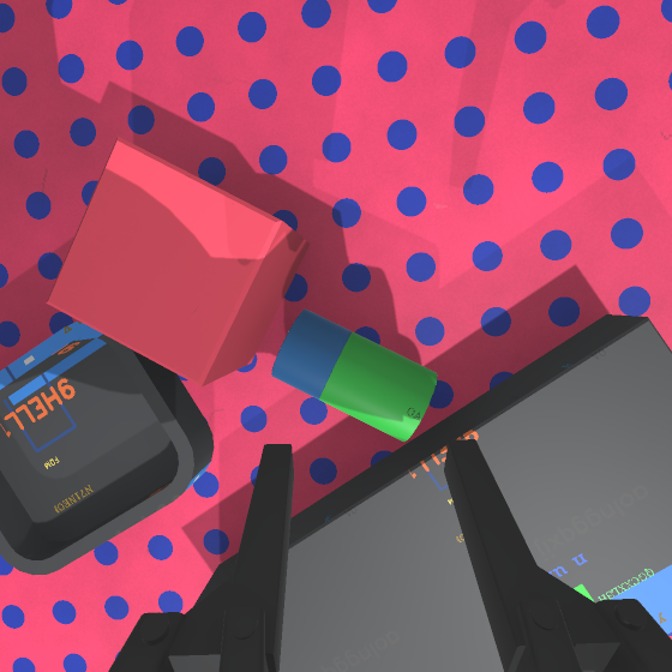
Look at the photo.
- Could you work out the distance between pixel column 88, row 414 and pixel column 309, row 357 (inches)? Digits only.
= 4
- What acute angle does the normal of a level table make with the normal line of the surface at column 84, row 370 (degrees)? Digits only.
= 0
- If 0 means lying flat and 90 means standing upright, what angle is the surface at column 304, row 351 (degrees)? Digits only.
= 8
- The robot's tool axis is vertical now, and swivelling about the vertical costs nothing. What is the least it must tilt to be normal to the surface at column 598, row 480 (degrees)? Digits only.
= 0
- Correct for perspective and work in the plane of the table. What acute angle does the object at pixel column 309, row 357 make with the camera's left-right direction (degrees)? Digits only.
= 26
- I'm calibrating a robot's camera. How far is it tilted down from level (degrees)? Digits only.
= 83
